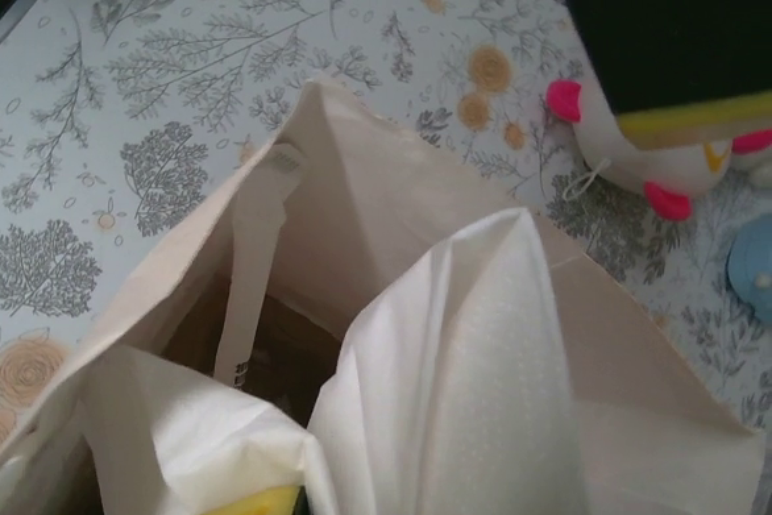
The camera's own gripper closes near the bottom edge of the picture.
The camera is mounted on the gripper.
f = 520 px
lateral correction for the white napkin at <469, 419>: Right.
